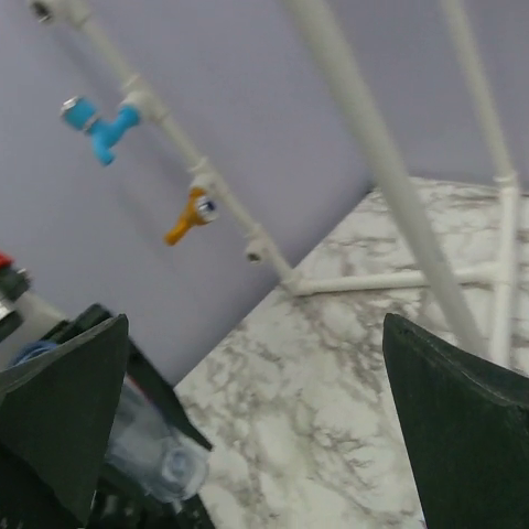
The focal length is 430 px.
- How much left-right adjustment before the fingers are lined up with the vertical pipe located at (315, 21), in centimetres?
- 3.3 cm right
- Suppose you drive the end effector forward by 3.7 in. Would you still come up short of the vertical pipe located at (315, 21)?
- yep
